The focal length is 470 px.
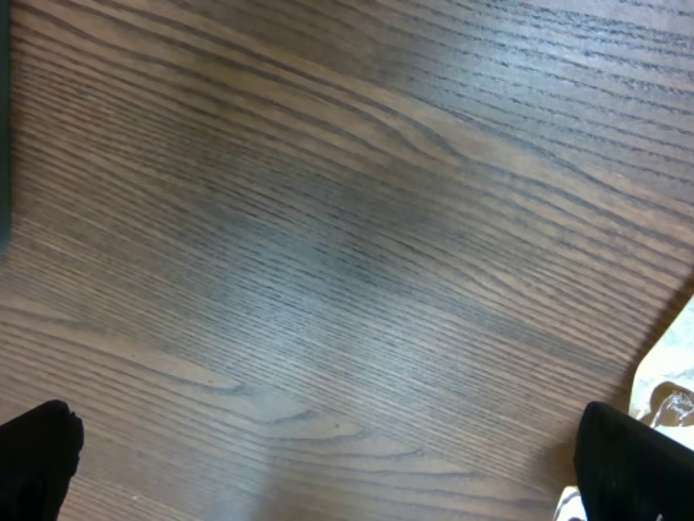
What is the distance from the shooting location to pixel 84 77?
18.9cm

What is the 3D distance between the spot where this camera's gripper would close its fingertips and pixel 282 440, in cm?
17.4

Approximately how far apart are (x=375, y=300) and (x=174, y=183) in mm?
104

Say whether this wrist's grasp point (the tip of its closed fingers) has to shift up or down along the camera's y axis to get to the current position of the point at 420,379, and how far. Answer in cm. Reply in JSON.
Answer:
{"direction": "down", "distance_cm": 2.4}

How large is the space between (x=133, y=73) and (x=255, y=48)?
53 mm

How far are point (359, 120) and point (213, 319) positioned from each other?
0.387 ft

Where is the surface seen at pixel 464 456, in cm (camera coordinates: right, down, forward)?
(6.1, 10.1, 24.5)

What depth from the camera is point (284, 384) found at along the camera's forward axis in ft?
0.784

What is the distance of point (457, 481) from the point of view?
0.825 ft

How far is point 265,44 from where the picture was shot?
0.584ft

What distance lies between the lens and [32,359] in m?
0.251

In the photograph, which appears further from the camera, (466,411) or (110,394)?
(110,394)

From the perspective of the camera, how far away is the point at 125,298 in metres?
0.229

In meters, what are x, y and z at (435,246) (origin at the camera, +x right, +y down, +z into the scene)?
(0.038, -0.006, 0.203)

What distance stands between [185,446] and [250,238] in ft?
0.453

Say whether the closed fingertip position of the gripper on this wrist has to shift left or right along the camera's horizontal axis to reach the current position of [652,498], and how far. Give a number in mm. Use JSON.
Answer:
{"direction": "right", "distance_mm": 51}

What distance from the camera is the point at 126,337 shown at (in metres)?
0.239

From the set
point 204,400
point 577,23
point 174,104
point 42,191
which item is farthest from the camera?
point 204,400

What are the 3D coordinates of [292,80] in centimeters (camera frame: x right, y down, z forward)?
(-2.1, -7.0, 18.2)

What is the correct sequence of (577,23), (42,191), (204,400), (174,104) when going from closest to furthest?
(577,23), (174,104), (42,191), (204,400)

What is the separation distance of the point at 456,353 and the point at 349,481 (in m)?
0.101

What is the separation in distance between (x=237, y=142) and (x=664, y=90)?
0.160 meters

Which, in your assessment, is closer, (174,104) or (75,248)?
(174,104)

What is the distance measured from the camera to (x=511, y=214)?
194 millimetres

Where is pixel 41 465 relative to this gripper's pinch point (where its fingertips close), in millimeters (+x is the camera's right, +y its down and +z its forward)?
(-48, 2, -16)

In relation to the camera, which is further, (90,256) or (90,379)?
(90,379)

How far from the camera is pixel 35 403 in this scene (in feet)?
0.865
